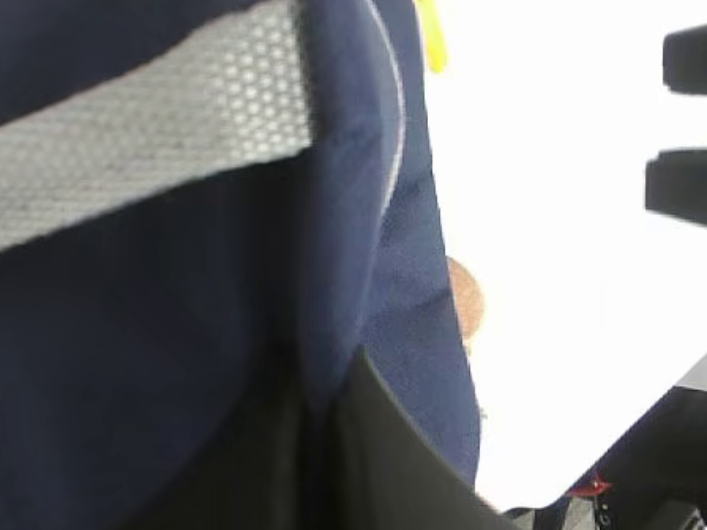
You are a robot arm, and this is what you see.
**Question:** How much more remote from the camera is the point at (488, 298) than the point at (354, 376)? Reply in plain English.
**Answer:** 39.4 cm behind.

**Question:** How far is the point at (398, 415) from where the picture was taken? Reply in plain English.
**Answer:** It's about 9.7 cm away.

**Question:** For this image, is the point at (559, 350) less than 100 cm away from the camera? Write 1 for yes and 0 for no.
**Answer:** 1

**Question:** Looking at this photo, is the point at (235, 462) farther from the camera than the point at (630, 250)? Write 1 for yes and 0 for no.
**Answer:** 0

